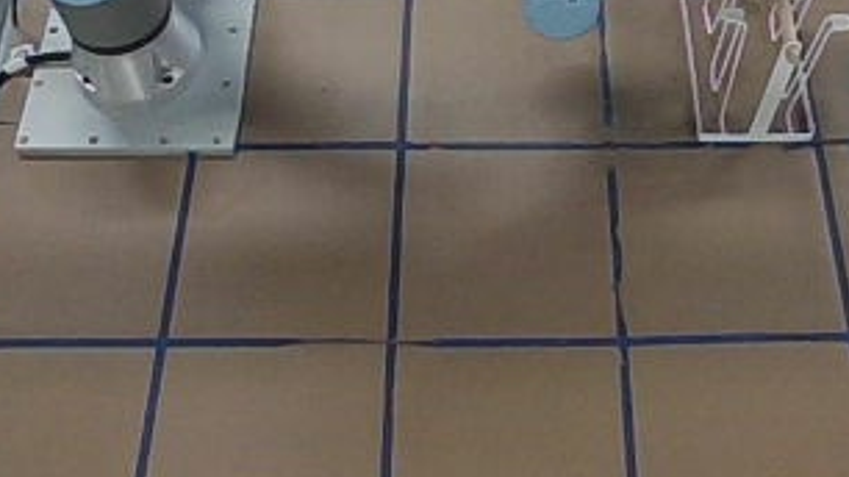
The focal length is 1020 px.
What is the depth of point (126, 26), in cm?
109.1
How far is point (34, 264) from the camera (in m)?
1.11
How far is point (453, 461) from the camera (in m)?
1.00
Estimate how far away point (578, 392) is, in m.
1.04
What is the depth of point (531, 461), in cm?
100.1
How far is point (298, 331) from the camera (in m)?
1.07
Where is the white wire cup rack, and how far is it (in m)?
(744, 87), 1.206 m
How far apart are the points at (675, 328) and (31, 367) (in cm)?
66.6
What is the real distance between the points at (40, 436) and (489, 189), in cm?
52.6
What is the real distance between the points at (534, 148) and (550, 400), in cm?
30.1
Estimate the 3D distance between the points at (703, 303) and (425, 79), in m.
0.42
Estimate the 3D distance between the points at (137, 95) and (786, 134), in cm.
74.9
